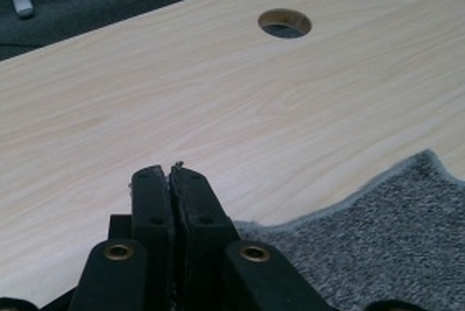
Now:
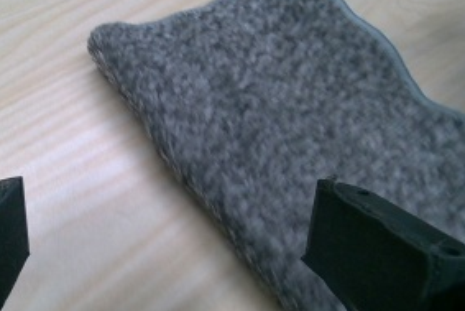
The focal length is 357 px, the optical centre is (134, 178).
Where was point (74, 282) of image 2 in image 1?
out of view
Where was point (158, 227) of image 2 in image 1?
out of view
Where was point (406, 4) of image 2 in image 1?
out of view
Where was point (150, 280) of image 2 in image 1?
out of view
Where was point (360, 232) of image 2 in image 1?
on the gripper
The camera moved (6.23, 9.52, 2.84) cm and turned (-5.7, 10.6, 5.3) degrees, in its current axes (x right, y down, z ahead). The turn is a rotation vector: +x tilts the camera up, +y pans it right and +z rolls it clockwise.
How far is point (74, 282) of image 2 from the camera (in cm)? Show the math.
In image 1: out of view, so can't triangulate
Estimated depth ≈ 13.7 cm
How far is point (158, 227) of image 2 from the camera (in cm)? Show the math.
In image 1: out of view, so can't triangulate
Estimated depth ≈ 15.0 cm
